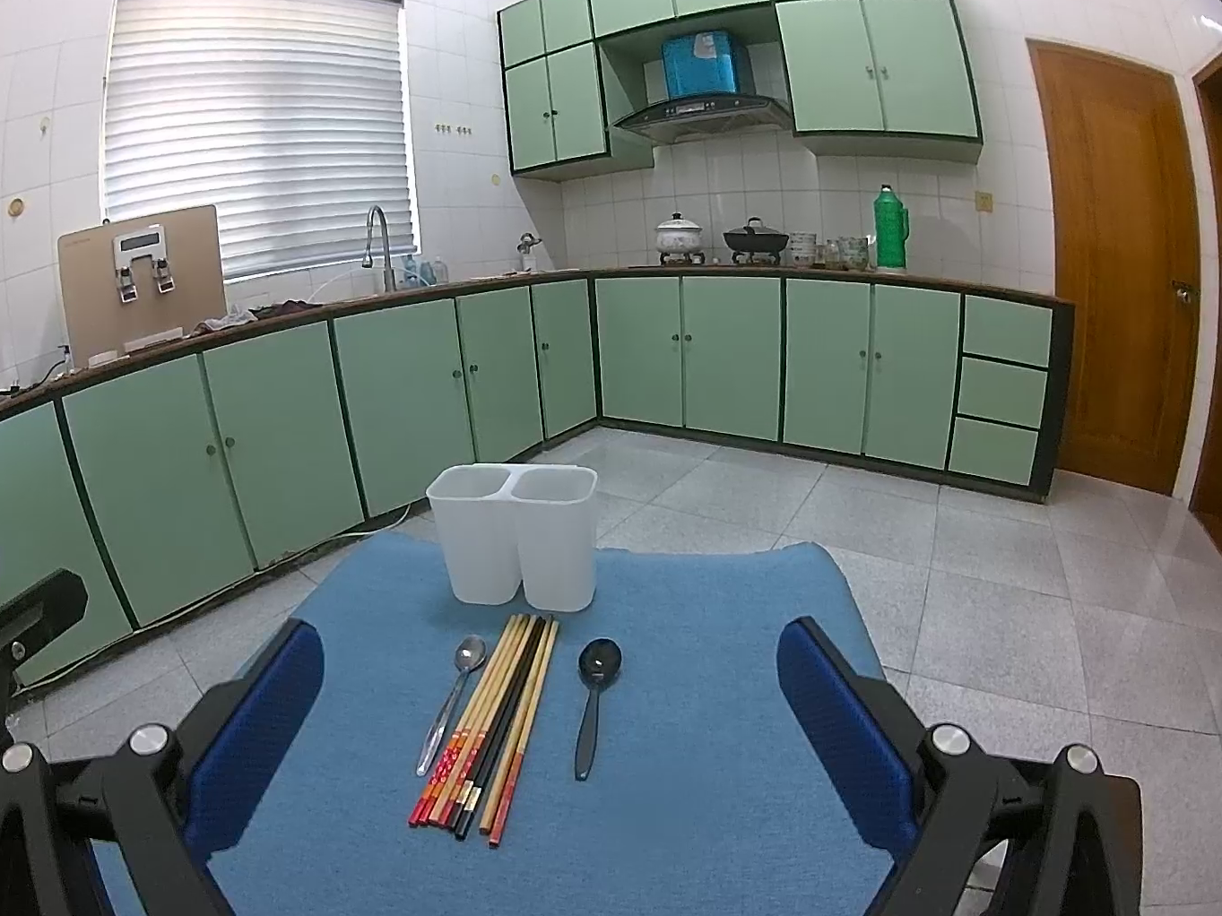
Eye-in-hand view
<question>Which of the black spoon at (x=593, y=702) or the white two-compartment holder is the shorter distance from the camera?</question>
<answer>The black spoon.</answer>
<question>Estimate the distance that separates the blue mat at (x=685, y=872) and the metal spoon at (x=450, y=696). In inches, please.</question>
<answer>Approximately 9 in.</answer>
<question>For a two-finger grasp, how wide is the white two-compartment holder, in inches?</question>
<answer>Approximately 6 in.</answer>
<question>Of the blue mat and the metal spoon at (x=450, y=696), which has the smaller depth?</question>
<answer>The blue mat.</answer>
